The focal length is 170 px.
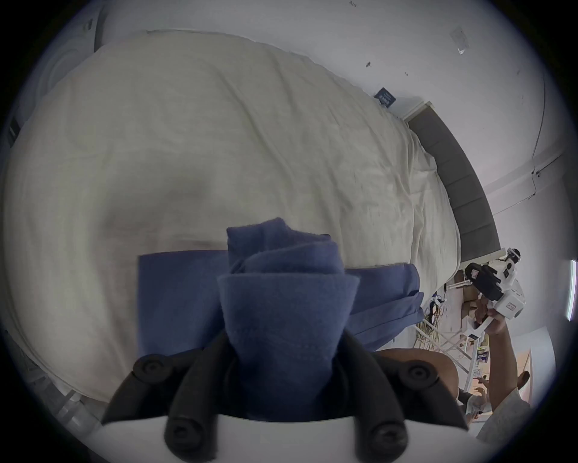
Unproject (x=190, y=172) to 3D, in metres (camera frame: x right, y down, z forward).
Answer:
(-0.163, -0.098, 0.240)

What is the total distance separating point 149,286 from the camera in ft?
0.546

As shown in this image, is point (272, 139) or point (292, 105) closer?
point (272, 139)

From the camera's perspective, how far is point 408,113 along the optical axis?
44.6cm

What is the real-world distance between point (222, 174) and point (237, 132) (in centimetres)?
11.1

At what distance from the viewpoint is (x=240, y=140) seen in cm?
26.7

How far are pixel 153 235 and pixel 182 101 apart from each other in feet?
1.748

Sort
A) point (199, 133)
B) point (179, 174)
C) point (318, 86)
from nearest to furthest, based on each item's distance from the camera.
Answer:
point (179, 174)
point (199, 133)
point (318, 86)

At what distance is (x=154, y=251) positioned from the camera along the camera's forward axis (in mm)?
185

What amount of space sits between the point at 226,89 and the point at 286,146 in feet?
1.399

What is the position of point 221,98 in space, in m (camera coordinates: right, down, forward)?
(-0.201, -0.396, 0.378)

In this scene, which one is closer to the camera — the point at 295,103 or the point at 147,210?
the point at 147,210

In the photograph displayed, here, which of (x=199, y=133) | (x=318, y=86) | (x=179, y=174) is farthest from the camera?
(x=318, y=86)

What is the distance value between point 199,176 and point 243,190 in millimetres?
81

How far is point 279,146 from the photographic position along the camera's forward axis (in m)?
0.267

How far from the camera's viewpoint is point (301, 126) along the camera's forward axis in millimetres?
297

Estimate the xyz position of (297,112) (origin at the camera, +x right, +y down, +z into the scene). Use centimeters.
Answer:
(1.8, -25.7, 30.9)

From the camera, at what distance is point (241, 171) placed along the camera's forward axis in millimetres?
236

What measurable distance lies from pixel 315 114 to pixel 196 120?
0.930 ft

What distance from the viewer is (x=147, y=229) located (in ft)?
0.651

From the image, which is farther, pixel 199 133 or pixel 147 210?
pixel 199 133

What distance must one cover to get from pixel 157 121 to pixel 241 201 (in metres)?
0.477

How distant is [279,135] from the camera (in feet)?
0.895
